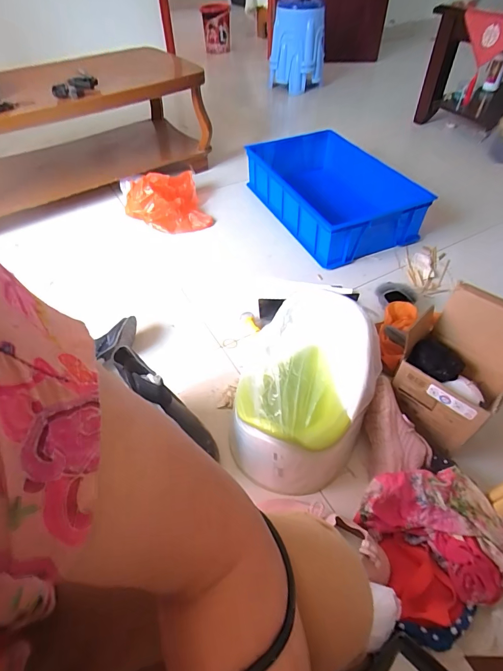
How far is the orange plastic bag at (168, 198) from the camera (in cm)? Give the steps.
Opposite edges: (127, 216), (211, 216)
Real span ≈ 32.6 cm
Span in pixels = 211 − 127 = 84 px
Focal length ≈ 370 px
Depth = focal length × real span / span in pixels = 370 × 32.6 / 84 = 143.6 cm
